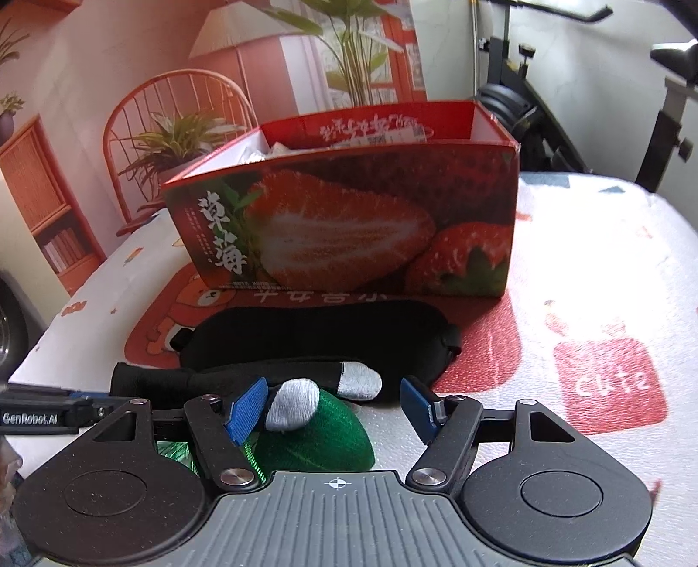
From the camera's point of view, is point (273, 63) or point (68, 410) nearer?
point (68, 410)

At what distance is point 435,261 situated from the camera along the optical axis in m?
0.245

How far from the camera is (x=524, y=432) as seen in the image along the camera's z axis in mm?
68

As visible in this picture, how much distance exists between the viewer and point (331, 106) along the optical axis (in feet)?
2.499

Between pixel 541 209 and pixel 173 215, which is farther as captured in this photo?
pixel 541 209

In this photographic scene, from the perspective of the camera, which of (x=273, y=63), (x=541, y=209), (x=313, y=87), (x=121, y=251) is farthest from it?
(x=313, y=87)

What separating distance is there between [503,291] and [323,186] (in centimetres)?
16.7

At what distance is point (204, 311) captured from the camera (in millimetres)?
325

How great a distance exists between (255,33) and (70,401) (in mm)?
852

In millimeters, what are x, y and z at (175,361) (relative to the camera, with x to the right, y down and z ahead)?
(-149, 53, 279)

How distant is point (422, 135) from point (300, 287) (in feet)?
0.848

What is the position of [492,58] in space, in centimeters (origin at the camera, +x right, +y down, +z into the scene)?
(51.0, -78.8, 72.4)

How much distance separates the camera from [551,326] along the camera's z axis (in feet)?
0.706

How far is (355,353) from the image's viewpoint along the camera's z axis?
0.234 m

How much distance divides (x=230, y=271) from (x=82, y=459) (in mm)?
282

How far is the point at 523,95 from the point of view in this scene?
0.714 meters

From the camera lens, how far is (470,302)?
255mm

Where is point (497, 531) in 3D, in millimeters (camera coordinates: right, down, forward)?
(27, 38, 39)

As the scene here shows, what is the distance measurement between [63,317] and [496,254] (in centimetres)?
60.0

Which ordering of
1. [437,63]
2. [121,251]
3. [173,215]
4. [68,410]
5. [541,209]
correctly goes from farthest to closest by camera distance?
[437,63], [121,251], [541,209], [173,215], [68,410]

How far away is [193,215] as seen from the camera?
282 millimetres

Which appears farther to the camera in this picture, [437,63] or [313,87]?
[437,63]

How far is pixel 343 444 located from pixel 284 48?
0.868 m
